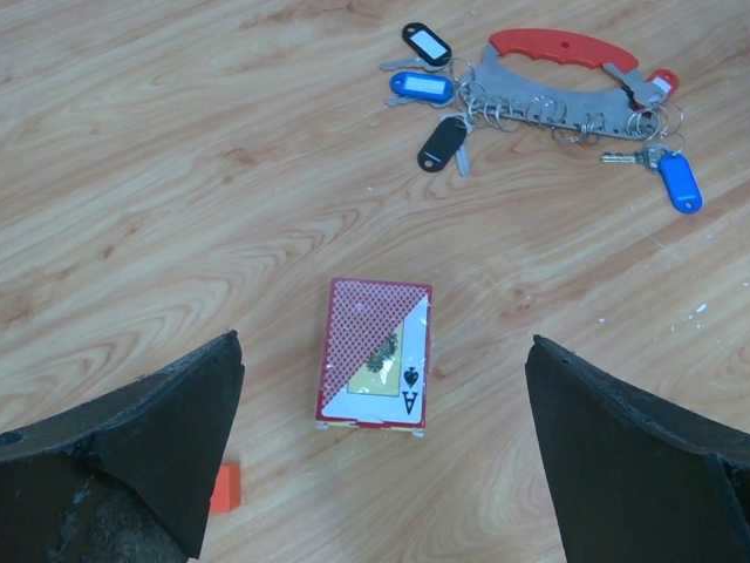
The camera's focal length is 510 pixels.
(1) How much farther forward along the tool axis is the blue-tagged key at pixel column 411, row 85 than the fingertips? [centimeters] Leave out the unit.
Solution: 28.2
(2) How much farther forward along the tool axis is the orange block at pixel column 225, row 499 than the fingertips? [centimeters] Leave out the unit.
Solution: 0.6
(3) Sideways adjustment for the blue-tagged key at pixel column 411, row 85? [centimeters] Leave out the unit. Positive means left.
Solution: -1.8
(4) How far left or right of the fingertips is the orange block at pixel column 225, row 499? [centimeters] Leave out the unit. Count left as positive.
Solution: 9.2
